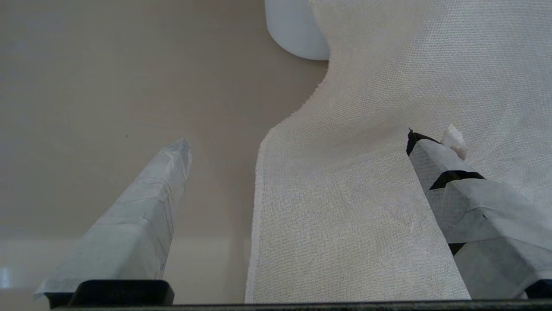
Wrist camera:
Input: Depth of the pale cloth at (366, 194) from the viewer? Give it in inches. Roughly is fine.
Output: Estimated at 8 in.
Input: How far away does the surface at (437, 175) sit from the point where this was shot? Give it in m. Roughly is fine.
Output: Somewhere near 0.10 m.
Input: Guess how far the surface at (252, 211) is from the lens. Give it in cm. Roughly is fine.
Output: 23 cm, roughly.
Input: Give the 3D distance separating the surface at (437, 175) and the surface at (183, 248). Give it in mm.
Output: ~192 mm
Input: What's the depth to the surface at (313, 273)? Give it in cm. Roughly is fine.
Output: It's roughly 21 cm from the lens.
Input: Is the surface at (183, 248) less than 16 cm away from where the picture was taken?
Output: no
